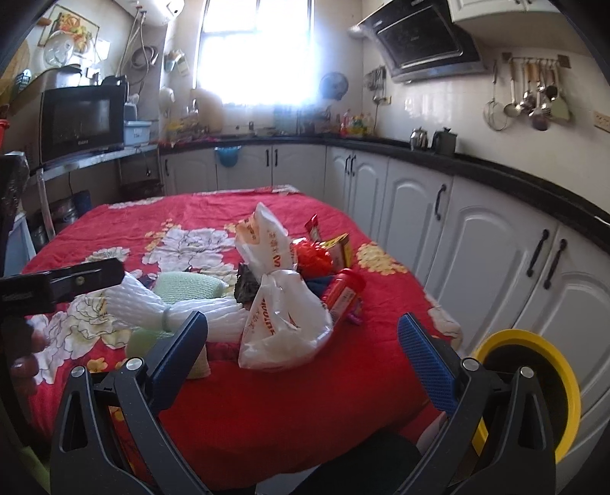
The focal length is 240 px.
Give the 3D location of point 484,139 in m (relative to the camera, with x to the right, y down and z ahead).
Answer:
(0.973, -0.596, 0.867)

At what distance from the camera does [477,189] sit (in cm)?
52.5

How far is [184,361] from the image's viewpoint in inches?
3.23

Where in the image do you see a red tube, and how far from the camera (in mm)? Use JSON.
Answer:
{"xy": [342, 293], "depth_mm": 226}

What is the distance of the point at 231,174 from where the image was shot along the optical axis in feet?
5.175

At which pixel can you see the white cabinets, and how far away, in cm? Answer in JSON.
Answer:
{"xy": [496, 248], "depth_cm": 48.4}

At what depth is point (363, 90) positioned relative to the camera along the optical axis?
6.302 feet

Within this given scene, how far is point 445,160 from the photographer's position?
23.90 inches

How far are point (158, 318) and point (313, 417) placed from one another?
14.9 centimetres

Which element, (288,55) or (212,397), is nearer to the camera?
(212,397)

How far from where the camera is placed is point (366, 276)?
324mm

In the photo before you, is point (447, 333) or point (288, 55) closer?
point (447, 333)

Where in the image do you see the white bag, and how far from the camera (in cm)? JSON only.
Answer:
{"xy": [282, 320], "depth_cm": 16.3}

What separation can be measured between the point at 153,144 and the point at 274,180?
3.112 feet

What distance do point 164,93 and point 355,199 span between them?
1.780 m

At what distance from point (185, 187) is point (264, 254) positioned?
1630 millimetres

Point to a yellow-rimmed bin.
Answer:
(556,395)

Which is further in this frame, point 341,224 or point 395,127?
point 395,127

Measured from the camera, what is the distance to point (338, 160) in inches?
59.18

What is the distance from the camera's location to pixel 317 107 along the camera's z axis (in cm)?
196.1

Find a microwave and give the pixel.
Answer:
(80, 121)

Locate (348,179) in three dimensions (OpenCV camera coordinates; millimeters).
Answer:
(284, -443, 1400)
